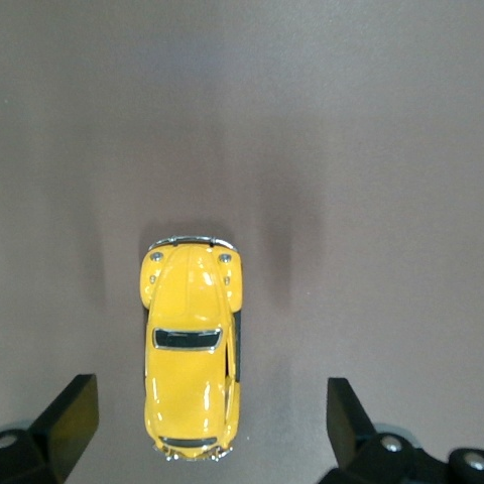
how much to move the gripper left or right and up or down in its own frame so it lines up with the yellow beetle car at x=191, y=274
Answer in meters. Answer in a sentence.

To center the yellow beetle car at x=191, y=274 on the tool axis, the gripper moves 0.011 meters to the left and 0.045 meters up.

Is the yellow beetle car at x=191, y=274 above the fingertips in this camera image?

Yes.

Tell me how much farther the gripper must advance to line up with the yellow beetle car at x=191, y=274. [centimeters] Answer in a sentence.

The gripper's remaining advance to be level with the yellow beetle car at x=191, y=274 is 1.2 centimeters.

